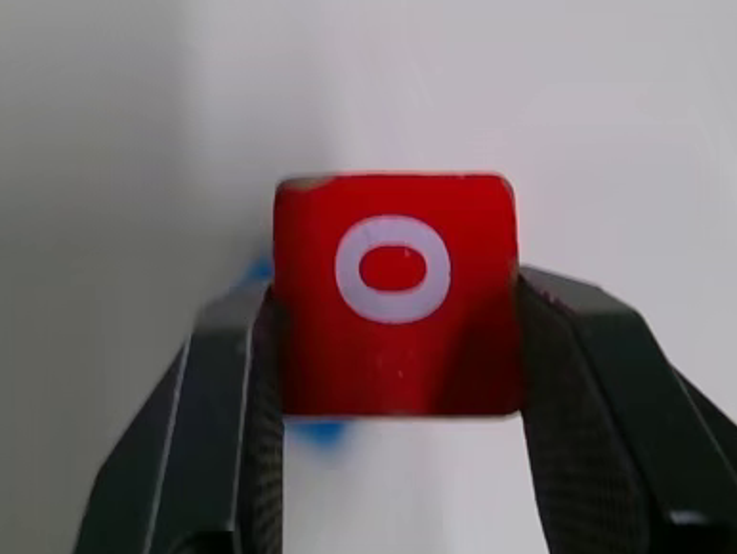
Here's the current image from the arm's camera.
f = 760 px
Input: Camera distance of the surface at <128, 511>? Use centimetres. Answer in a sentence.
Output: Relative to the camera, the surface at <128, 511> sits at a depth of 6.0 cm.
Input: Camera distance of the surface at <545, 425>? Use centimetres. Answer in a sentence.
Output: Relative to the camera, the surface at <545, 425> sits at a depth of 8.4 cm.
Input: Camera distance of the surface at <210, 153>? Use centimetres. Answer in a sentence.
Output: Relative to the camera, the surface at <210, 153> sits at a depth of 18.0 cm.
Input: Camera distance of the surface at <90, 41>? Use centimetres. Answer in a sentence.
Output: Relative to the camera, the surface at <90, 41> sits at a depth of 18.4 cm.
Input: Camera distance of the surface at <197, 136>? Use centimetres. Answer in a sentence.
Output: Relative to the camera, the surface at <197, 136> sits at a depth of 18.1 cm.
